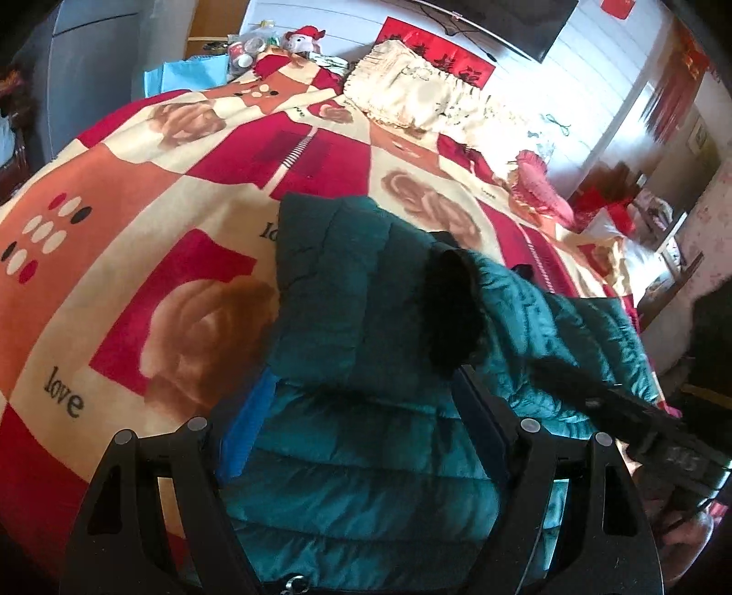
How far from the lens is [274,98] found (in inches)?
22.28

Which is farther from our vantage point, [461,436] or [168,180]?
[168,180]

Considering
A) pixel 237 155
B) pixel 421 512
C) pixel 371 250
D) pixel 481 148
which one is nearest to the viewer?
pixel 421 512

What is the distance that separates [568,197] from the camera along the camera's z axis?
108.5 centimetres

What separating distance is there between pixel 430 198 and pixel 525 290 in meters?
0.33

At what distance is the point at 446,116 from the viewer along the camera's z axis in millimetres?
852

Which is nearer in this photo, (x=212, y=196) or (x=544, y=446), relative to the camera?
(x=544, y=446)

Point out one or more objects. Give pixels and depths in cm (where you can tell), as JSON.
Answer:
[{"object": "large teal quilted puffer jacket", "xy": [356, 292], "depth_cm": 20.2}, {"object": "pink cushion", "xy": [539, 188], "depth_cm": 87.0}, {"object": "black cuff", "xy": [453, 311], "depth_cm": 20.8}, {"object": "sleeve", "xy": [549, 320]}, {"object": "cream pillow", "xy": [411, 96], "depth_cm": 80.8}]

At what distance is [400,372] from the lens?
0.606 ft

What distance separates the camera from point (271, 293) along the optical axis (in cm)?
24.3

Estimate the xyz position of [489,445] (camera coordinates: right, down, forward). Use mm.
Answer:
(41, 47, 75)

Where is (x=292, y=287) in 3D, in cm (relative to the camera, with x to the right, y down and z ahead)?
(-4.9, -0.9, 19.5)

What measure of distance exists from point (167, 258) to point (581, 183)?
1.60 meters

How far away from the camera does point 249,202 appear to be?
29.6cm

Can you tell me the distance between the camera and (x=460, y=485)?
0.16 m

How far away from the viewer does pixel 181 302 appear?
20.2cm

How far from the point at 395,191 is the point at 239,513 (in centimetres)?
46.8

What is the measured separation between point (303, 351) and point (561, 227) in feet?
3.46
